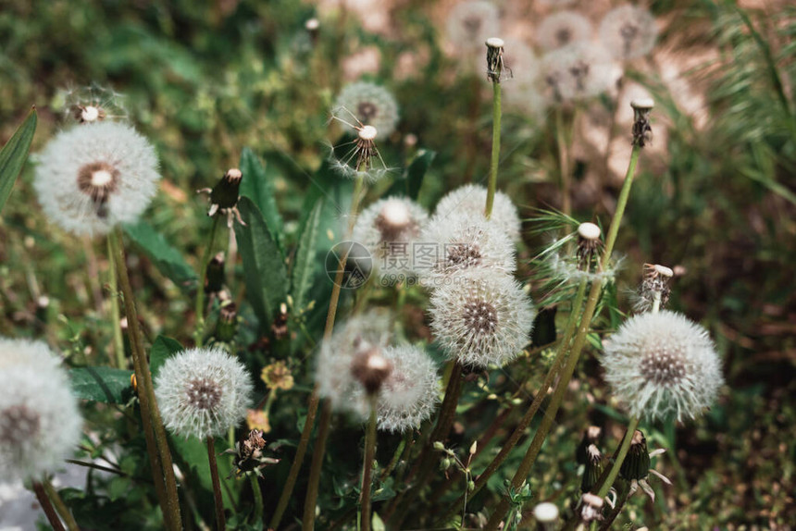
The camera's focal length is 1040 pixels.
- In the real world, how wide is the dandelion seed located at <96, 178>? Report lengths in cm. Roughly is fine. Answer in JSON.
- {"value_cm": 4}
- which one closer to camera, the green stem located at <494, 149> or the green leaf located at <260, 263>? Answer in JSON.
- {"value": "green stem"}
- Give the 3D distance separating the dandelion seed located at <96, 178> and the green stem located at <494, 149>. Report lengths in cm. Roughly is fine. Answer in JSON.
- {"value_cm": 16}
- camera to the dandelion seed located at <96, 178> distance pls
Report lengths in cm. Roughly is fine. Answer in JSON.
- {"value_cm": 37}
